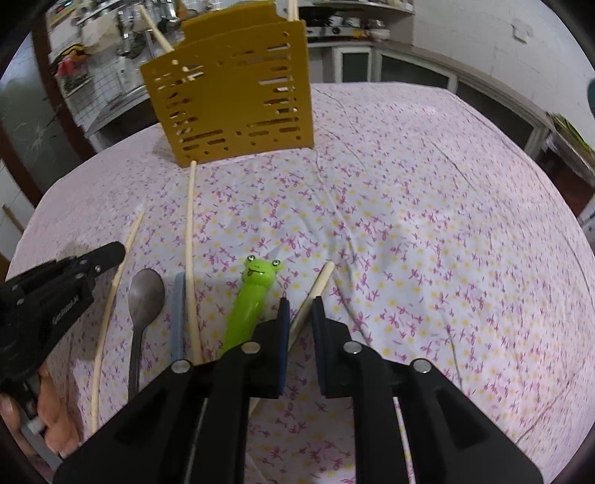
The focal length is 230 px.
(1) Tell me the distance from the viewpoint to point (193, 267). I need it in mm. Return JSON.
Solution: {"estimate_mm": 148}
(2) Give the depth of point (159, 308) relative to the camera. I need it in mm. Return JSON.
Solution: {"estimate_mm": 130}
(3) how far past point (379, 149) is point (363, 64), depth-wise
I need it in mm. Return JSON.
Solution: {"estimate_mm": 802}
